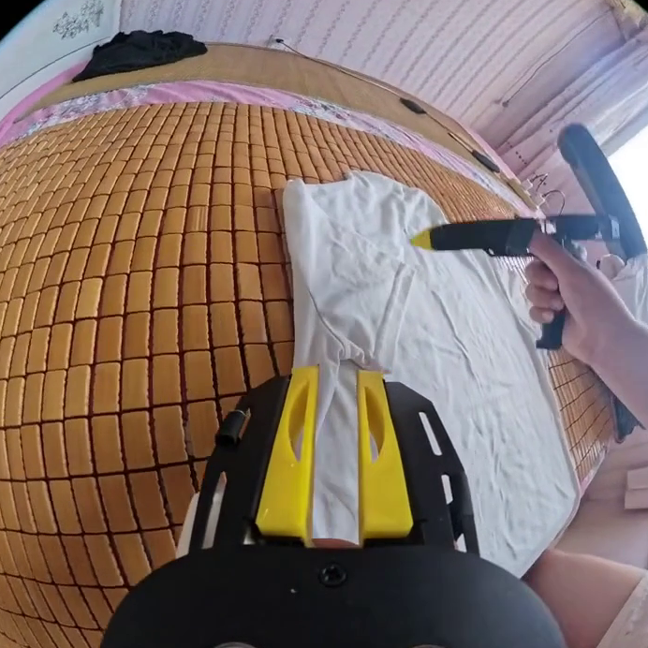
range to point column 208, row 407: 7.1 inches
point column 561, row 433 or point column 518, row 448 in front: point column 518, row 448
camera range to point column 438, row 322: 12.1 inches
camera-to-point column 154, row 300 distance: 8.0 inches
